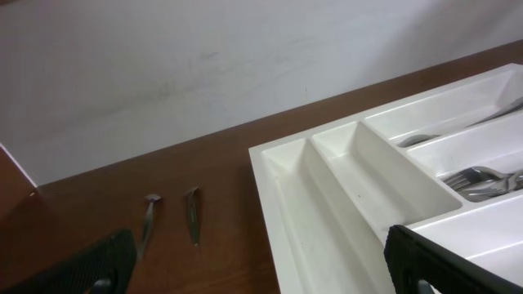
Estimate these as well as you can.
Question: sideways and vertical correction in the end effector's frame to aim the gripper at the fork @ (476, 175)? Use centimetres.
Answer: Go 24.2 centimetres to the right and 8.6 centimetres down.

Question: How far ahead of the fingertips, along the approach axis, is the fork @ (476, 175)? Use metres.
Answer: Around 0.183 metres forward.

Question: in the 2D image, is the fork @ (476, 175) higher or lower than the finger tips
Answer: The fork @ (476, 175) is higher in the 2D image.

